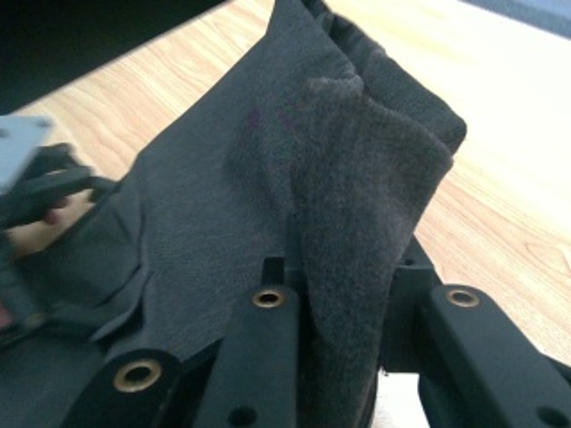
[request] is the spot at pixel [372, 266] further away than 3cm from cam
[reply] Yes.
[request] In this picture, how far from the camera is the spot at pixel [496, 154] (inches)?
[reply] Approximately 11.2in.
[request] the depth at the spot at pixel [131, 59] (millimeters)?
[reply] Approximately 459mm.
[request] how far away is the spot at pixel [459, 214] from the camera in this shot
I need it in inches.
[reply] Approximately 10.3in.
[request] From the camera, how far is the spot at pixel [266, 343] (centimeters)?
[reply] Approximately 6.2cm.
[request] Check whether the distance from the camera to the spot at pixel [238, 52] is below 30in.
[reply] Yes.
